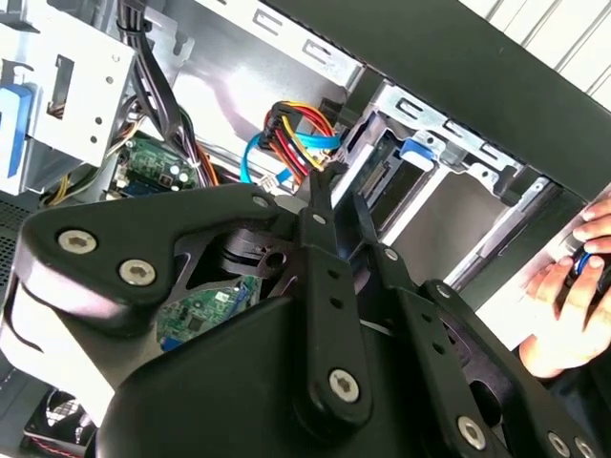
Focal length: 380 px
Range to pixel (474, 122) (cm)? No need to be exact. approx. 16 centimeters
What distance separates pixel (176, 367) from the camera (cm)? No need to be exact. approx. 6 centimeters
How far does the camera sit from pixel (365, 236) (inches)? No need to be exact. approx. 5 inches
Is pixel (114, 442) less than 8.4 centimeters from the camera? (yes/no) yes
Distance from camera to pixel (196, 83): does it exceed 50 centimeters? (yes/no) no
